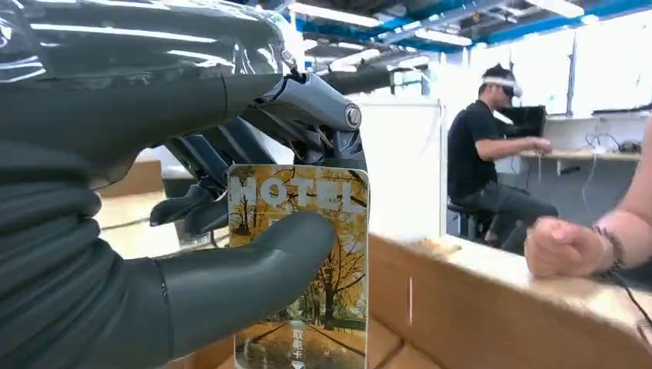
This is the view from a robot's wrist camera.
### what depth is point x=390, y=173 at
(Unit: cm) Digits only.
52.1

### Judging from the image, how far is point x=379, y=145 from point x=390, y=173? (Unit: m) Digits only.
0.050

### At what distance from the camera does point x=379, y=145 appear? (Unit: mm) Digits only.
502

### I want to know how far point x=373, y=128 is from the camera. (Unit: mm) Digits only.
490

